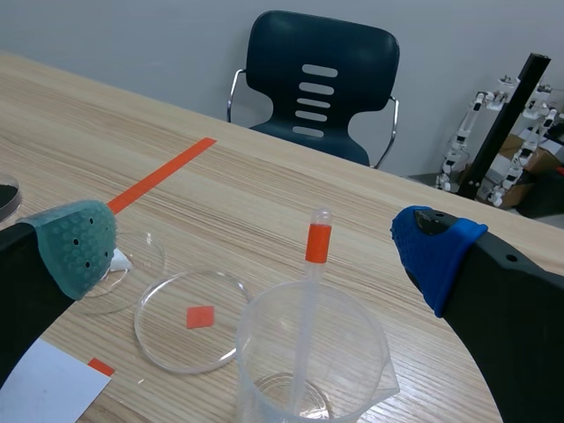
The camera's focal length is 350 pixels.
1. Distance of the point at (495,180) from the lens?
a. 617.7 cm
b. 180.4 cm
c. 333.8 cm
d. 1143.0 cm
b. 180.4 cm
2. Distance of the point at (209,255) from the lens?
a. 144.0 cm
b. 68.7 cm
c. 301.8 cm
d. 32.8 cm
d. 32.8 cm
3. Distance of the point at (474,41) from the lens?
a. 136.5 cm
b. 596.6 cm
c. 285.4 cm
a. 136.5 cm
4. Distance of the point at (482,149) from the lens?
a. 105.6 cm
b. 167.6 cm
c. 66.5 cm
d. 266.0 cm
b. 167.6 cm
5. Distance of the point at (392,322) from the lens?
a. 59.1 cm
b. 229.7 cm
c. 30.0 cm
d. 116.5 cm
c. 30.0 cm
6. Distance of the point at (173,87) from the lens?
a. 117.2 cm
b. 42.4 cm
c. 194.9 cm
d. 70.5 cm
a. 117.2 cm
